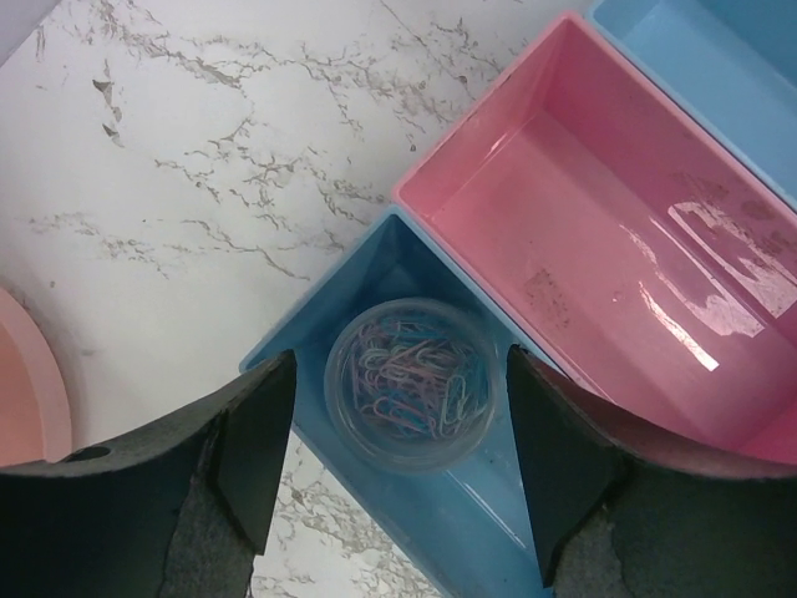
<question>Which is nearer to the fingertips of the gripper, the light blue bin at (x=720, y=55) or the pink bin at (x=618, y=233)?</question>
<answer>pink bin</answer>
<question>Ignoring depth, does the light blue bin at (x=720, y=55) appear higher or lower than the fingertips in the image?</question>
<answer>higher</answer>
